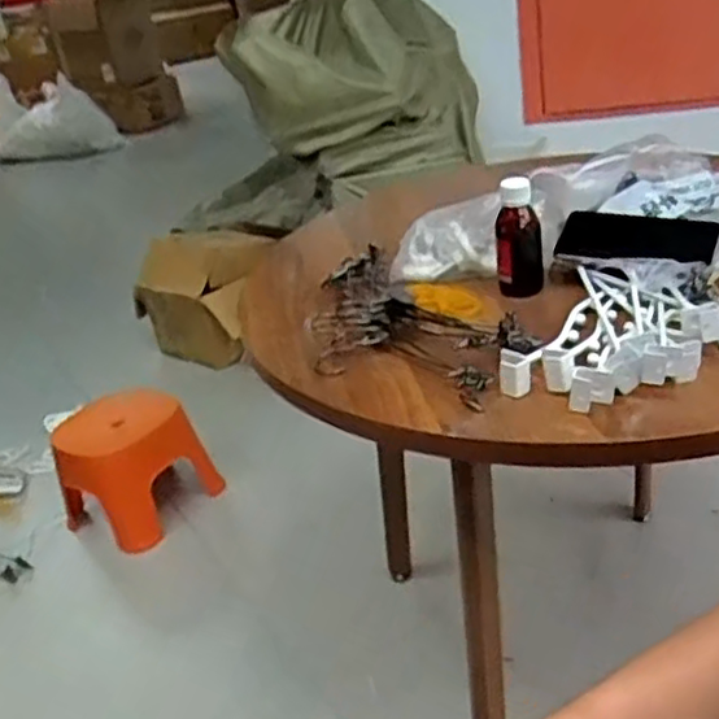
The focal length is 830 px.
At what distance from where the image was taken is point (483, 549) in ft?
2.427

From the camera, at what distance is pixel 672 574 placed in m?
1.521

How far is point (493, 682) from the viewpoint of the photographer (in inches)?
29.28

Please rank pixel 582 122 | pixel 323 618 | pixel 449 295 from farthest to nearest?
pixel 582 122 > pixel 323 618 > pixel 449 295

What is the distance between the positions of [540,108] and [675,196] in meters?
2.074

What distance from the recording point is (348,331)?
0.770 meters

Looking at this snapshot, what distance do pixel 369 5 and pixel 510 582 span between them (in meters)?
1.310

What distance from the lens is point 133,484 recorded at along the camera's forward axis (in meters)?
1.622

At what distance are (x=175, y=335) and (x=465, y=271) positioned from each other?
1.512 m

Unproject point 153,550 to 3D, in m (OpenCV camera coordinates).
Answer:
(-0.394, 0.372, 1.629)

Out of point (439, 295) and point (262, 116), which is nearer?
point (439, 295)

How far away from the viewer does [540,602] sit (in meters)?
1.576

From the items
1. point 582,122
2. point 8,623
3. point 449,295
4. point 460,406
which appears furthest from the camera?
point 582,122

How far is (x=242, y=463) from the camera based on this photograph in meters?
1.907

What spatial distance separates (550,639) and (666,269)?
3.483ft

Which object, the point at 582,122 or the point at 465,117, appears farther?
the point at 582,122

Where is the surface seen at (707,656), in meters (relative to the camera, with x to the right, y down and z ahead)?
(0.178, 0.152, 0.395)

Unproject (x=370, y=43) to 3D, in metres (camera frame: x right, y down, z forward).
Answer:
(0.032, -0.704, 1.943)

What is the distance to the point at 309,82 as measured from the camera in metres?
1.867

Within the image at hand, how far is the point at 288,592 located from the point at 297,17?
128.6 cm

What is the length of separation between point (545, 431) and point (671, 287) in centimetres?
22.4

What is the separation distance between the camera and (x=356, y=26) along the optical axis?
1.936 m

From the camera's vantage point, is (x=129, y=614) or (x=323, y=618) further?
(x=129, y=614)
